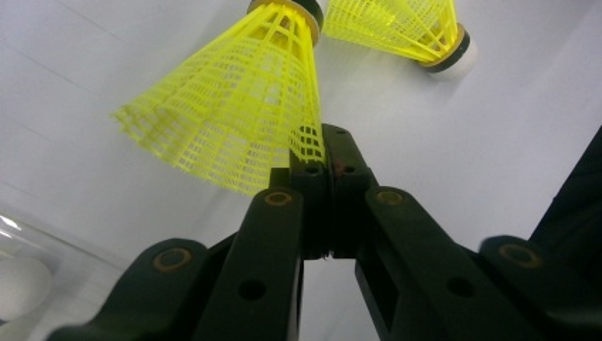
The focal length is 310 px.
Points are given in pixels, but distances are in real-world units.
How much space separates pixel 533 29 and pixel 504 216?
4.74 inches

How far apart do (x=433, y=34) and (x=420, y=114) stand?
0.050 m

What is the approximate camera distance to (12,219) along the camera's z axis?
0.502ft

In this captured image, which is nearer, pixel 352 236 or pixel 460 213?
pixel 352 236

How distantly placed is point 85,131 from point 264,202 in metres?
0.128

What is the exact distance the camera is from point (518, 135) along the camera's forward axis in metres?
0.199

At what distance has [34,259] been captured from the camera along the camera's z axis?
0.484ft

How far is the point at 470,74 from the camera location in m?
0.188

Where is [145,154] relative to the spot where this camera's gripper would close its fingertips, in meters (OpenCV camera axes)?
(-0.086, -0.004, 0.053)

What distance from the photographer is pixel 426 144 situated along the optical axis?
0.188 metres

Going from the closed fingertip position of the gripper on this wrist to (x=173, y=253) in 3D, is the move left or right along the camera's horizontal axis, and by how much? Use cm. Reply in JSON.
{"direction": "left", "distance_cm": 3.1}

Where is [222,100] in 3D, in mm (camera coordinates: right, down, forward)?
(-26, -23, 101)

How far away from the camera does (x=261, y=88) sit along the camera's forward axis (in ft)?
0.331

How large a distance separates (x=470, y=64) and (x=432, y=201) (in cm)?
8.2

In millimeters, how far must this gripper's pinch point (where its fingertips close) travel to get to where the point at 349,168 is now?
21

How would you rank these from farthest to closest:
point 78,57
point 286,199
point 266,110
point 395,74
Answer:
point 395,74, point 78,57, point 266,110, point 286,199

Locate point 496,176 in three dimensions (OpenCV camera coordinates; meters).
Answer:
(0.127, 0.004, 0.199)

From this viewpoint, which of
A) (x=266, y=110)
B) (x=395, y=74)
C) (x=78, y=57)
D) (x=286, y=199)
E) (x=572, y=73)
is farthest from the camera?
(x=572, y=73)

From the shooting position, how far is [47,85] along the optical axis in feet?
0.487

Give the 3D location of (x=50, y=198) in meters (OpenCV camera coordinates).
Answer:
(-0.127, 0.014, 0.155)

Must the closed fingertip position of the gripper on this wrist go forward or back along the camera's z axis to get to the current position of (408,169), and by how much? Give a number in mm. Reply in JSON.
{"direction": "forward", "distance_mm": 80}

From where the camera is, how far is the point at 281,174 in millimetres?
99

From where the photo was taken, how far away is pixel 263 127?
10.3cm

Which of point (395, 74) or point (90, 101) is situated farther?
point (395, 74)

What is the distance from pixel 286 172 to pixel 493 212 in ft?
0.556

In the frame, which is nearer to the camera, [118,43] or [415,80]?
[118,43]

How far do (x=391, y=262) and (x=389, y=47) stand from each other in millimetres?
119
